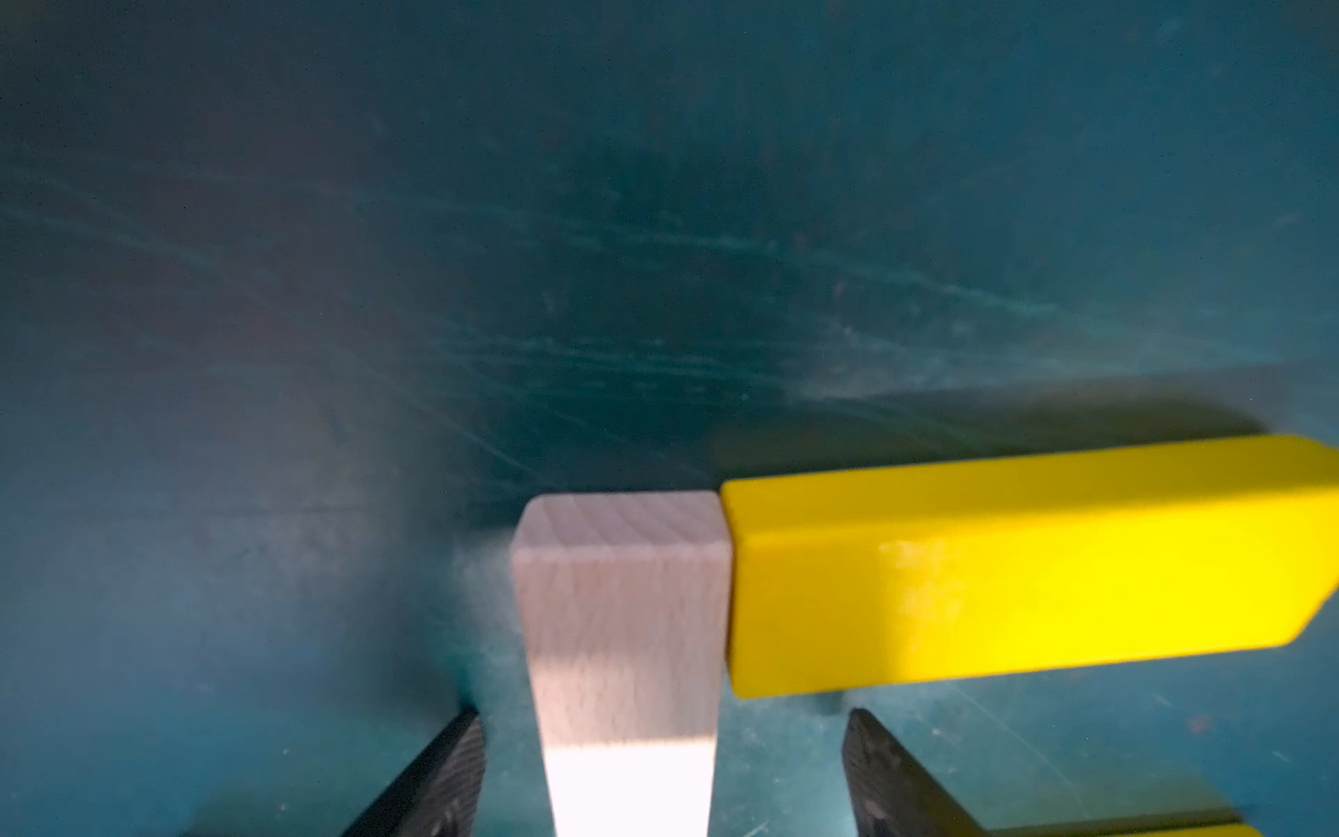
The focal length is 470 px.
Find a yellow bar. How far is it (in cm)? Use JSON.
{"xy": [913, 573], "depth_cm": 6.4}
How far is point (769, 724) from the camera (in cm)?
9.8
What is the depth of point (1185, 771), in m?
0.118
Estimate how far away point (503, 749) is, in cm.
9.7
